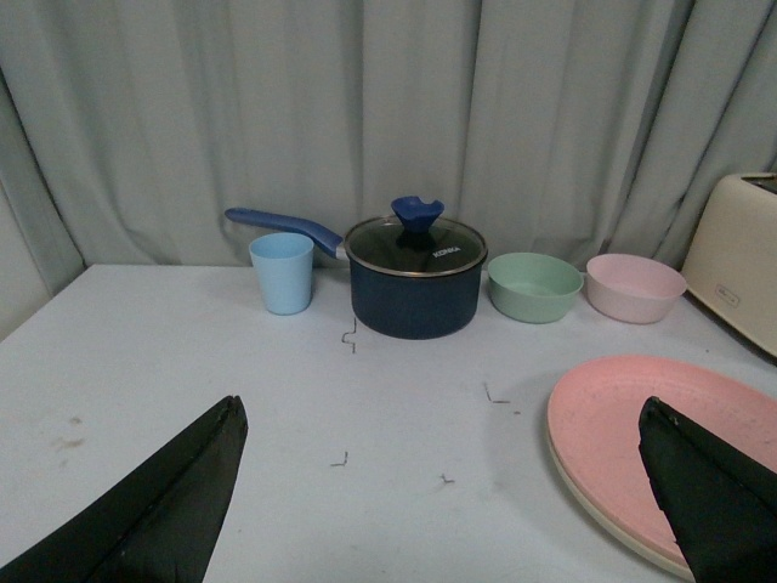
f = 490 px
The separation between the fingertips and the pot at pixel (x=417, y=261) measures 43.3 centimetres.
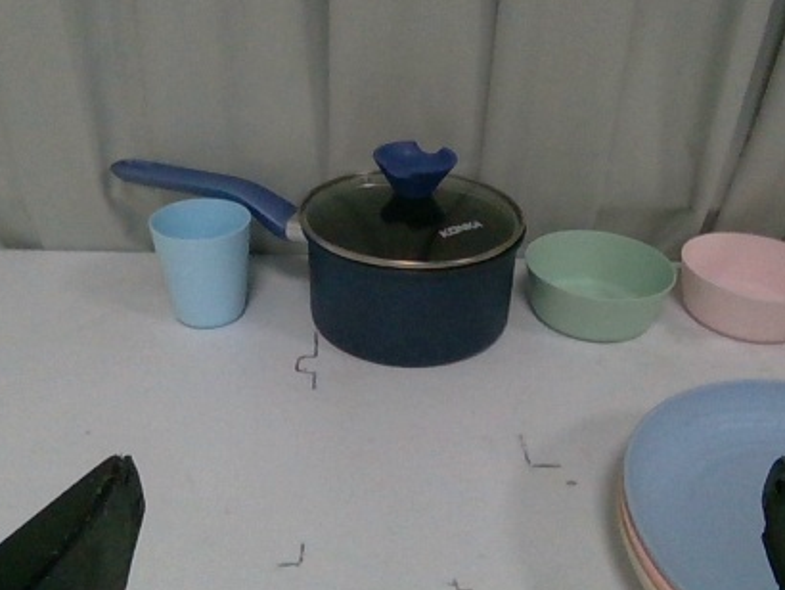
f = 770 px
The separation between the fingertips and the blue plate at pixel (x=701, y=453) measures 41.6 centimetres.
